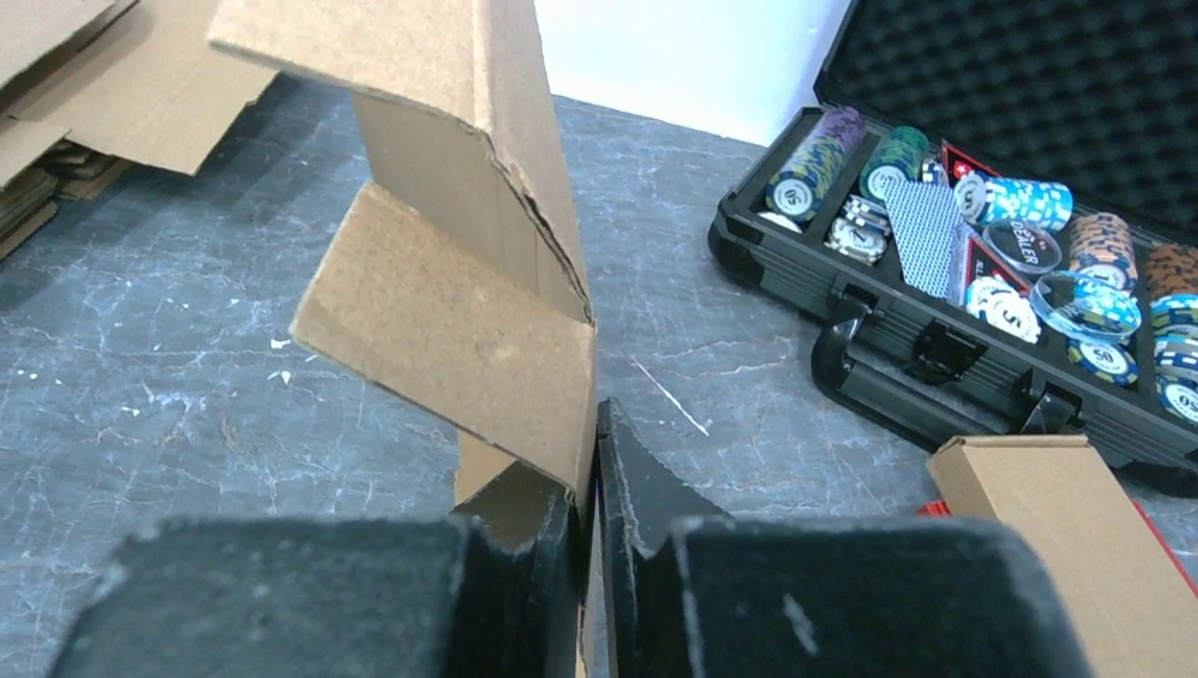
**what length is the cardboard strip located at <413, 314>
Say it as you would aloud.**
five centimetres

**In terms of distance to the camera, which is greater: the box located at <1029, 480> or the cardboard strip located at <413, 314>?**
the box

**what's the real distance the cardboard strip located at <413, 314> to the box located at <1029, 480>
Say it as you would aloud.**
thirty-three centimetres

